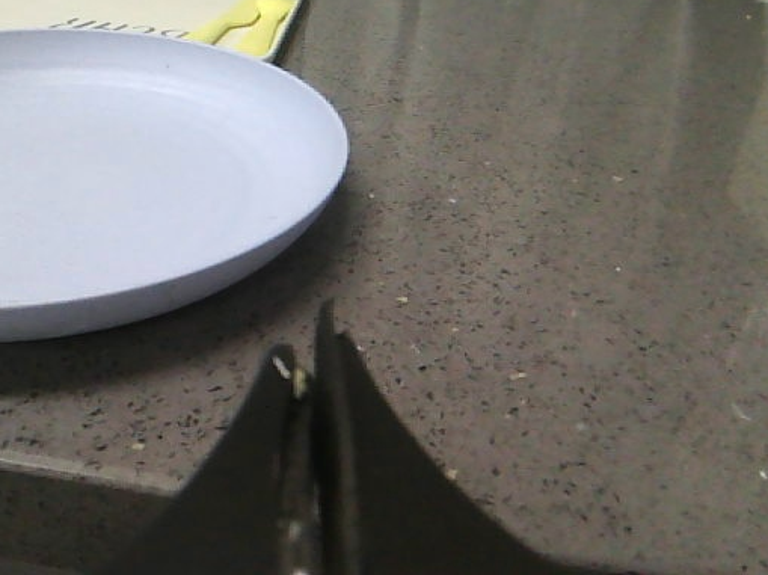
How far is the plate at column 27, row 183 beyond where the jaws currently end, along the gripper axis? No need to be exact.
7 inches
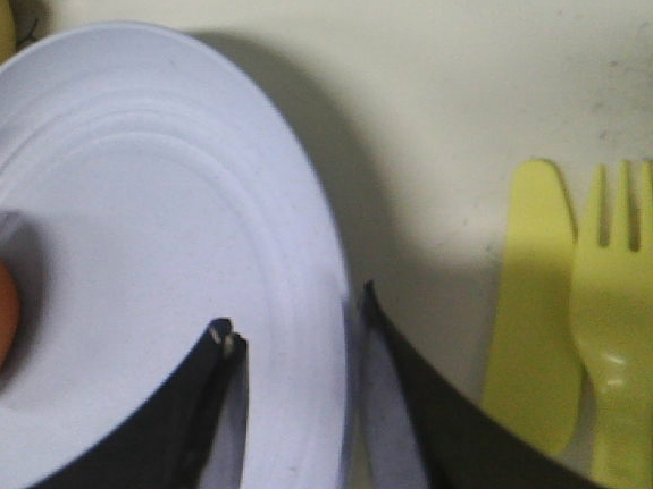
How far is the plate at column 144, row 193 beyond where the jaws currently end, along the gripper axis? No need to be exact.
4 inches
